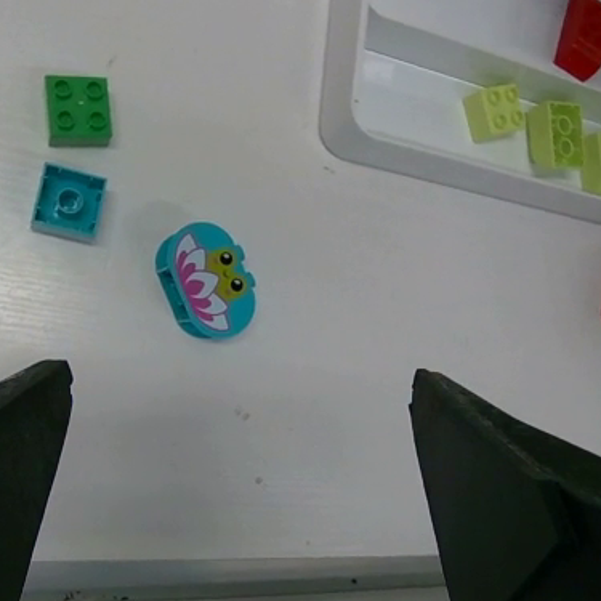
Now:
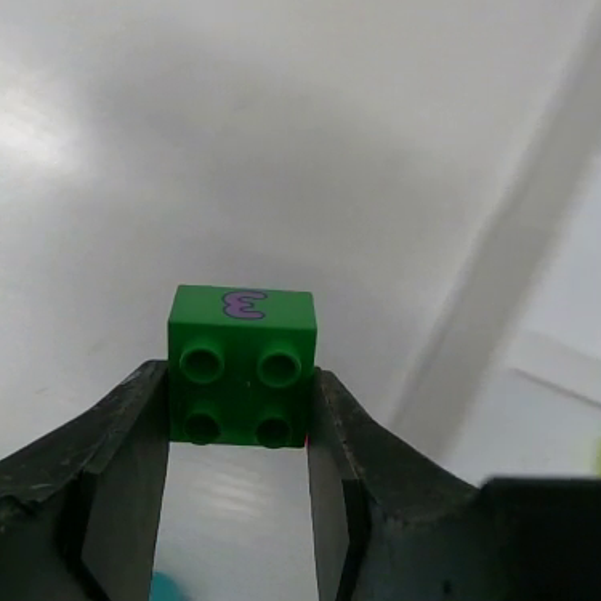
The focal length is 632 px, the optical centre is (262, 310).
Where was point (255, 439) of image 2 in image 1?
moved
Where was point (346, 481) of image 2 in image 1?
on the gripper
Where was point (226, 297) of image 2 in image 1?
moved
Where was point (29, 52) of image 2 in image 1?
out of view
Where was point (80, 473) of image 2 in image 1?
on the gripper
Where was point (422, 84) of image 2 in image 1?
out of view
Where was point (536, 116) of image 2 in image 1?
out of view
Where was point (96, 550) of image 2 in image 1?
on the gripper
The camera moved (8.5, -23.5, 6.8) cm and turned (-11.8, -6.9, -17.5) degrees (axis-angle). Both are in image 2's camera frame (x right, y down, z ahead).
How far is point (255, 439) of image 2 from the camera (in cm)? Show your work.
Match in image 1: it moved, so can't triangulate
Estimated depth ≈ 13.7 cm
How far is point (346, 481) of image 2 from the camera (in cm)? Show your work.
Match in image 1: it moves with the camera, so can't triangulate
Estimated depth ≈ 8.0 cm
